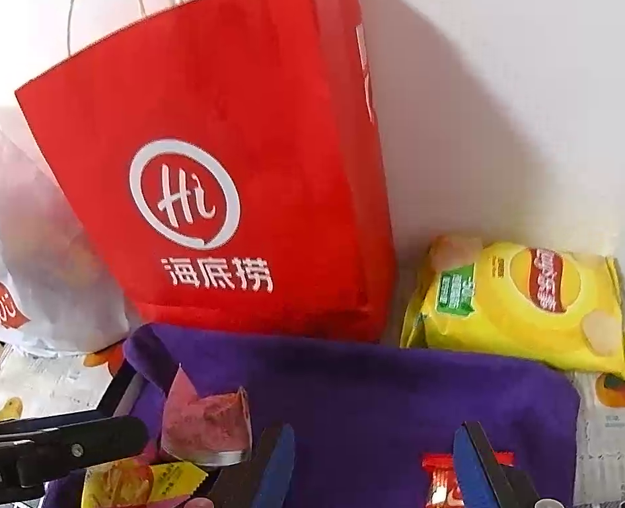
Question: Estimate the distance between the camera and the red paper bag at (234, 175). [mm]
Answer: Around 229 mm

Question: How far is the yellow chip bag at (525, 300) from me, looking through this camera in mm?
Answer: Around 267 mm

Question: Which one is deeper in the image, pixel (444, 204) or the red packet at (442, 482)?
Answer: Pixel (444, 204)

